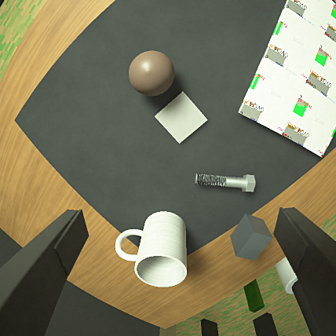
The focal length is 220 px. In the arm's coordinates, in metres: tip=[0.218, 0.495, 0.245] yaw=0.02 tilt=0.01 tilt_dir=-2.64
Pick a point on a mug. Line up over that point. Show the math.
Mug: pixel (158, 242)
Where the gripper would land: (181, 125)
Error right in the picture ≈ -0.032 m
Error up in the picture ≈ -0.143 m
Picture right, in the arm's axes = (cos(yaw), sin(yaw)) = (cos(0.02), sin(0.02)) = (1.000, 0.020)
Picture up, in the arm's axes = (-sin(yaw), cos(yaw)) = (-0.020, 1.000)
Move = error right * picture right + error up * picture up = -0.032 * (1.000, 0.020) + (-0.143) * (-0.020, 1.000) = (-0.029, -0.144) m
New position = tip + move = (0.218, 0.495) + (-0.029, -0.144) = (0.189, 0.351) m
Distance to move = sqrt((-0.029)^2 + (-0.144)^2) = 0.147 m
Lined up before the move (within 0.02 m)? 0.147 >= 0.02, so no
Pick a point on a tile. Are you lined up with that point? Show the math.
Tile: pixel (180, 117)
Where the gripper would land: (181, 125)
Error right in the picture ≈ -0.002 m
Error up in the picture ≈ 0.010 m
Picture right, in the arm's axes = (cos(yaw), sin(yaw)) = (cos(0.02), sin(0.02)) = (1.000, 0.020)
Picture up, in the arm's axes = (-sin(yaw), cos(yaw)) = (-0.020, 1.000)
Move = error right * picture right + error up * picture up = -0.002 * (1.000, 0.020) + 0.010 * (-0.020, 1.000) = (-0.002, 0.010) m
New position = tip + move = (0.218, 0.495) + (-0.002, 0.010) = (0.216, 0.505) m
Distance to move = sqrt((-0.002)^2 + 0.010^2) = 0.010 m
Lined up (within 0.02 m)? 0.010 < 0.02, so yes
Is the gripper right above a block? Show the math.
Block: pixel (250, 237)
Where the gripper would land: (181, 125)
Error right in the picture ≈ 0.104 m
Error up in the picture ≈ -0.161 m
Picture right, in the arm's axes = (cos(yaw), sin(yaw)) = (cos(0.02), sin(0.02)) = (1.000, 0.020)
Picture up, in the arm's axes = (-sin(yaw), cos(yaw)) = (-0.020, 1.000)
Move = error right * picture right + error up * picture up = 0.104 * (1.000, 0.020) + (-0.161) * (-0.020, 1.000) = (0.107, -0.159) m
New position = tip + move = (0.218, 0.495) + (0.107, -0.159) = (0.325, 0.336) m
Distance to move = sqrt(0.107^2 + (-0.159)^2) = 0.192 m
Lined up (within 0.02 m)? 0.192 >= 0.02, so no
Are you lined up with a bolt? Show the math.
Bolt: pixel (227, 181)
Where the gripper would land: (181, 125)
Error right in the picture ≈ 0.066 m
Error up in the picture ≈ -0.080 m
Picture right, in the arm's axes = (cos(yaw), sin(yaw)) = (cos(0.02), sin(0.02)) = (1.000, 0.020)
Picture up, in the arm's axes = (-sin(yaw), cos(yaw)) = (-0.020, 1.000)
Move = error right * picture right + error up * picture up = 0.066 * (1.000, 0.020) + (-0.080) * (-0.020, 1.000) = (0.068, -0.079) m
New position = tip + move = (0.218, 0.495) + (0.068, -0.079) = (0.286, 0.416) m
Distance to move = sqrt(0.068^2 + (-0.079)^2) = 0.104 m
Lined up (within 0.02 m)? 0.104 >= 0.02, so no
